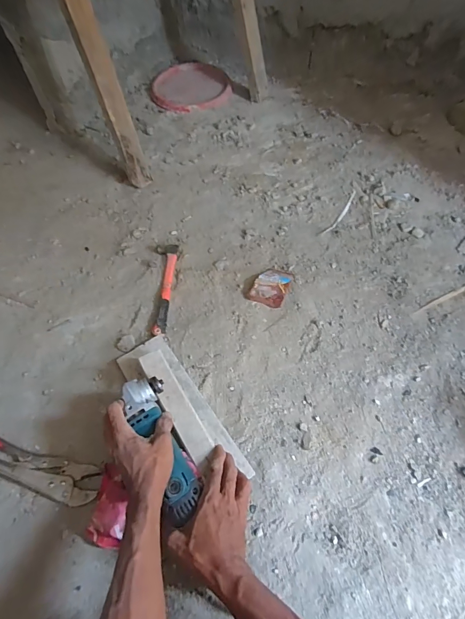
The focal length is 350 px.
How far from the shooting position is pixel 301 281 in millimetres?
782

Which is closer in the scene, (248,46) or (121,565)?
(121,565)

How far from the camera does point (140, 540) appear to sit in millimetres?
390

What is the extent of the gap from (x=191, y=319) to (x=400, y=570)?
53.2cm

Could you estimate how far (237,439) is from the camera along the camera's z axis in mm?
590

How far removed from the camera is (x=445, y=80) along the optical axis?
44.37 inches

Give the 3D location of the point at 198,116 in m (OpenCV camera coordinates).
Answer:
(-0.120, -0.672, 1.212)

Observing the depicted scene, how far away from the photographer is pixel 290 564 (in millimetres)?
495

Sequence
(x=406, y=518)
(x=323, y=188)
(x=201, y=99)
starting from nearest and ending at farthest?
(x=406, y=518)
(x=323, y=188)
(x=201, y=99)

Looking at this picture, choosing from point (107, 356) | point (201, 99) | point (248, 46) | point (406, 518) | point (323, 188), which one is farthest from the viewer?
point (201, 99)

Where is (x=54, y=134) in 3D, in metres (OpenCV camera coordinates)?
(-0.603, -0.594, 1.180)

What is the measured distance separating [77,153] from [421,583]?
1.339 m

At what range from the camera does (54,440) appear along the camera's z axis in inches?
23.74

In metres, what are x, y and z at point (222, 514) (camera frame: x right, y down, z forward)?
(-0.013, 0.268, 0.454)

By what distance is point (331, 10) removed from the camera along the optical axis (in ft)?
3.620

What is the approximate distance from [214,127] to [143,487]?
3.628 feet

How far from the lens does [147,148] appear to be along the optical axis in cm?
113.1

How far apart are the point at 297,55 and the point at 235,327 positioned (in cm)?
113.6

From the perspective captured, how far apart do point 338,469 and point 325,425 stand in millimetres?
71

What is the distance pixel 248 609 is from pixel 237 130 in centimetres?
120.3

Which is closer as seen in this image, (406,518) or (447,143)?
(406,518)

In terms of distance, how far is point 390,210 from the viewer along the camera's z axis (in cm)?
90.1

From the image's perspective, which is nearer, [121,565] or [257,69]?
[121,565]
